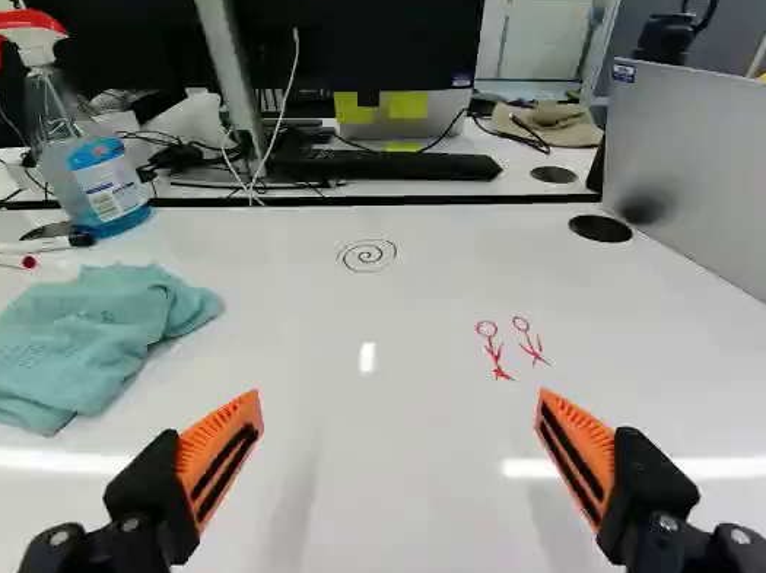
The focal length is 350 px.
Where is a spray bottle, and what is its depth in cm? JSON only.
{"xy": [91, 158], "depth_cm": 45.6}
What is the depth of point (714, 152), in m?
0.358
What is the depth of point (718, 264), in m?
0.418
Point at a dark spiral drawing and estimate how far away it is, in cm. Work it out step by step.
Position in the image: (368, 257)
Endpoints: (336, 258), (395, 253)
Size in pixels = √((395 − 336)² + (258 − 253)²) = 59 px
Actual size ≈ 8.0 cm
Depth = focal length × actual size ÷ size in pixels = 350 × 8.0 ÷ 59 = 47.5 cm
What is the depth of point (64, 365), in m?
0.288
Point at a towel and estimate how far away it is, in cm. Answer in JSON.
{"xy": [67, 343], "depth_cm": 30.5}
